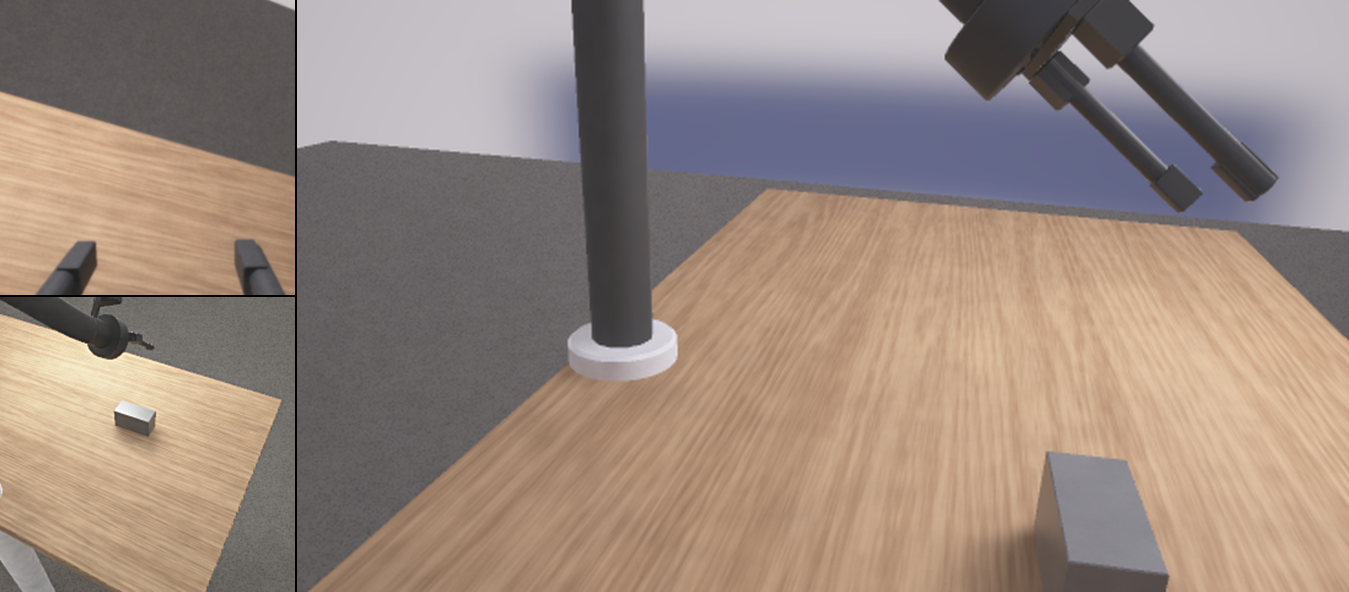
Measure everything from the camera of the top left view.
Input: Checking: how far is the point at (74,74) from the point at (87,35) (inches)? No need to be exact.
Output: about 20 inches
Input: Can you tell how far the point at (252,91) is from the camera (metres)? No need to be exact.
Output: about 2.18 metres
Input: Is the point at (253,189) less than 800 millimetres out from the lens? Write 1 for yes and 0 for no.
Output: 1
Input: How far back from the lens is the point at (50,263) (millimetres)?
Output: about 329 millimetres
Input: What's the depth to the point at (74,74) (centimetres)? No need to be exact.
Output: about 183 centimetres
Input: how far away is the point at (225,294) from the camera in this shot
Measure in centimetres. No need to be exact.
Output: about 34 centimetres
